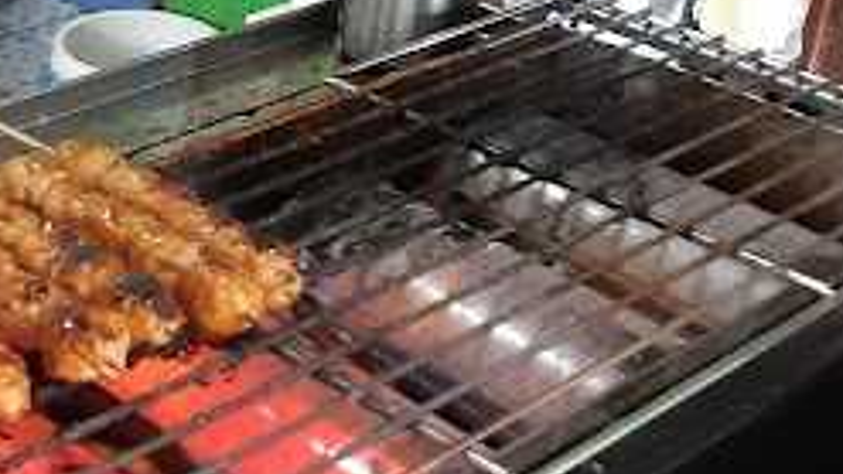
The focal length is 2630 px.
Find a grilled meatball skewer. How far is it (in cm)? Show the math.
Position in the image: (141, 247)
Edges: (11, 161), (257, 322)
Apparent size = √((257 − 11)² + (322 − 161)²) = 294 px
Physical size ≈ 11.1 cm
Distance from the camera = focal length × physical size / apparent size = 2630 × 11.1 / 294 = 99.3 cm
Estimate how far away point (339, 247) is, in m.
1.03
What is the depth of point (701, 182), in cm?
108.2
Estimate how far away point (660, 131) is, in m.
1.12
